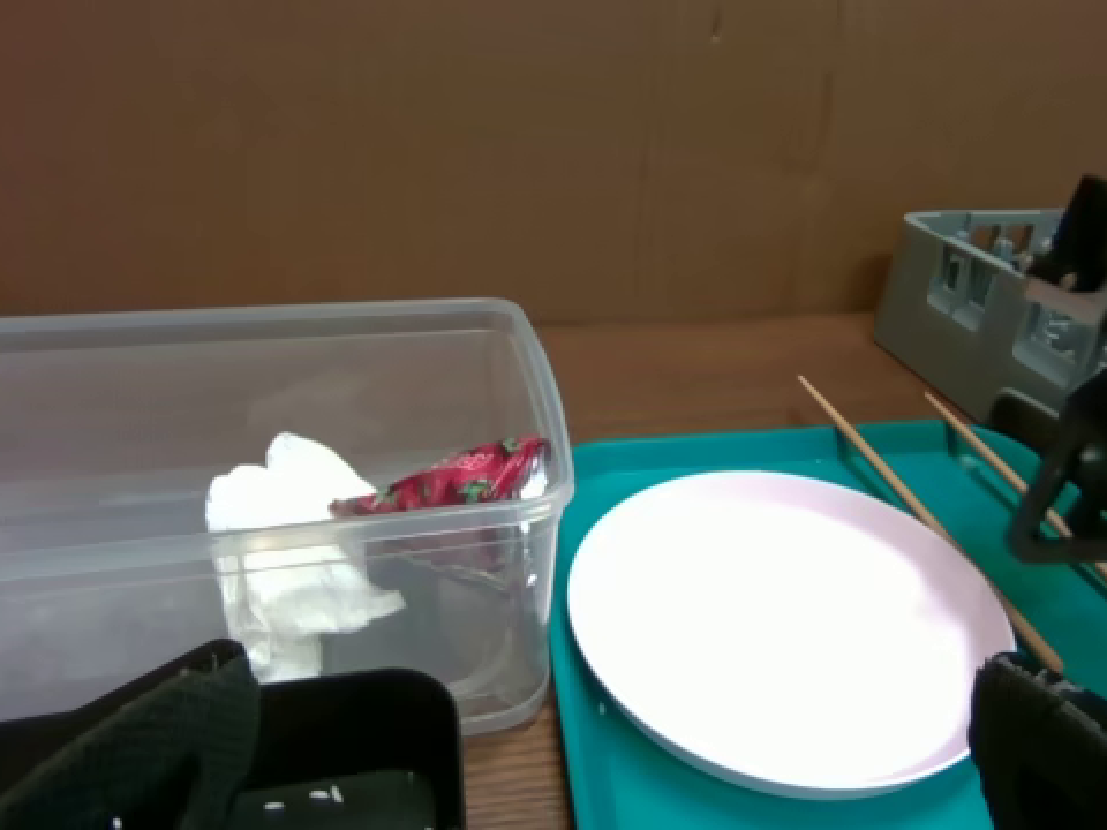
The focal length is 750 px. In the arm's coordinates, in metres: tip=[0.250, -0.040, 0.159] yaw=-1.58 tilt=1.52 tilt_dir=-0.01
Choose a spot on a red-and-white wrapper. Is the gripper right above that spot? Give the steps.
Red-and-white wrapper: at (457, 478)
Where the gripper would land: below the image
Offset right in the image ~ -0.054 m
Offset up in the image ~ 0.163 m
Image right, in the arm's axes = (cos(yaw), sin(yaw)) = (cos(-1.58), sin(-1.58)) = (-0.009, -1.000)
Image up, in the arm's axes = (-sin(yaw), cos(yaw)) = (1.000, -0.009)
Move = offset right * image right + offset up * image up = -0.054 * (-0.009, -1.000) + 0.163 * (1.000, -0.009) = (0.163, 0.053) m
New position = tip + move = (0.250, -0.040) + (0.163, 0.053) = (0.413, 0.013) m
Length of the move = sqrt(0.163**2 + 0.053**2) = 0.171 m
Lined up (within 0.02 m)? 0.171 >= 0.02, so no
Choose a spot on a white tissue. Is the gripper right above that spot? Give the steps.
White tissue: at (294, 554)
Where the gripper would land: below the image
Offset right in the image ~ -0.093 m
Offset up in the image ~ 0.108 m
Image right, in the arm's axes = (cos(yaw), sin(yaw)) = (cos(-1.58), sin(-1.58)) = (-0.009, -1.000)
Image up, in the arm's axes = (-sin(yaw), cos(yaw)) = (1.000, -0.009)
Move = offset right * image right + offset up * image up = -0.093 * (-0.009, -1.000) + 0.108 * (1.000, -0.009) = (0.109, 0.092) m
New position = tip + move = (0.250, -0.040) + (0.109, 0.092) = (0.359, 0.052) m
Length of the move = sqrt(0.109**2 + 0.092**2) = 0.143 m
Lined up (within 0.02 m)? 0.143 >= 0.02, so no
